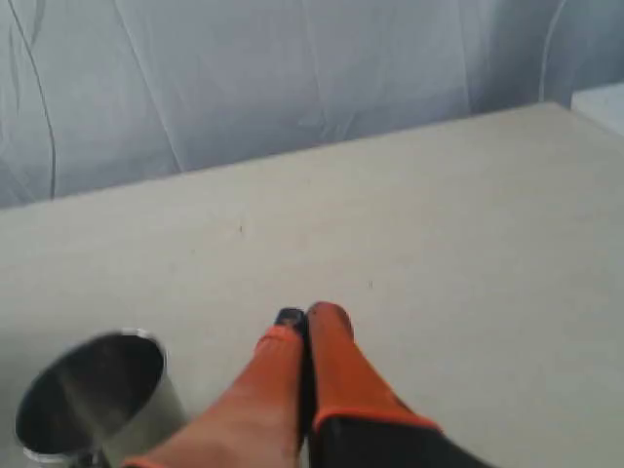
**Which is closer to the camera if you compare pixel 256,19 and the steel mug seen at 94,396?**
the steel mug seen at 94,396

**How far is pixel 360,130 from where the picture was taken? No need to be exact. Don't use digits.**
twenty-nine inches

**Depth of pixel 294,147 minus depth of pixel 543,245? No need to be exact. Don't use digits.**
twelve inches

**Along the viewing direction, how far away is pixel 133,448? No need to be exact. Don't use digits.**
ten inches

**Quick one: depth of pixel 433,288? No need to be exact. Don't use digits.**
sixteen inches

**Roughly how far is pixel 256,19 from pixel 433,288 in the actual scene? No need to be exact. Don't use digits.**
seventeen inches

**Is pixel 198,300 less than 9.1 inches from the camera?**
no

